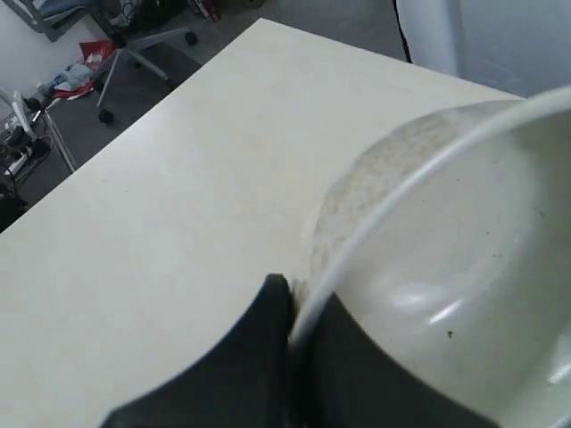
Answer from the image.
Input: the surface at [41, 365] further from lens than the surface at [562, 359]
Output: Yes
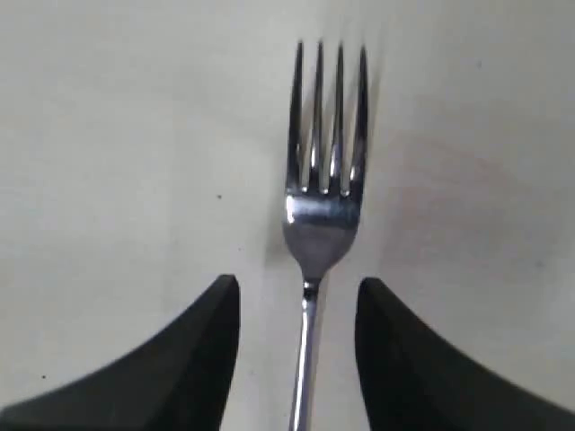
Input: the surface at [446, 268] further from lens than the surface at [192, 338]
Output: Yes
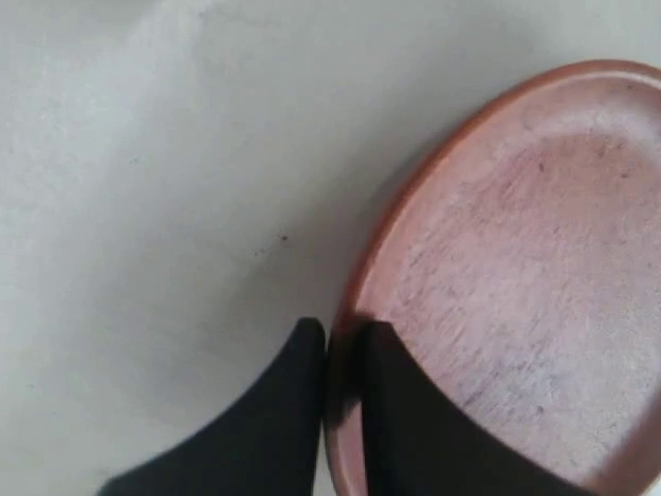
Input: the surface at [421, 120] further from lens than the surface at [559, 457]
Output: No
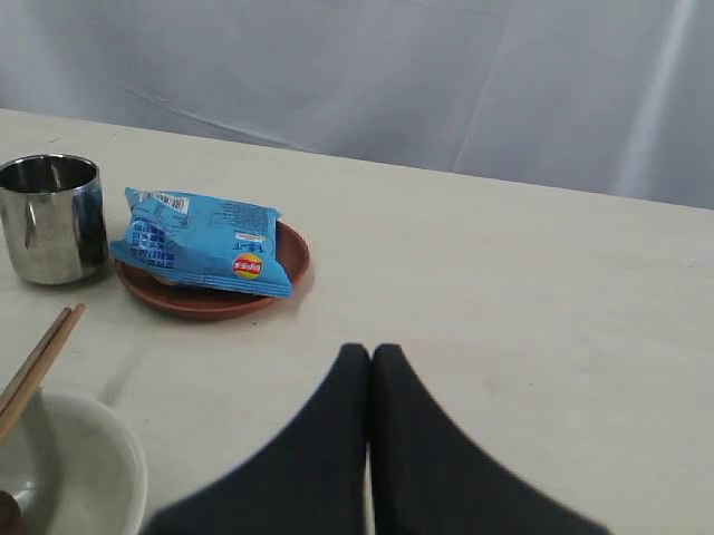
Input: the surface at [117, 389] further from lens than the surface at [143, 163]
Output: No
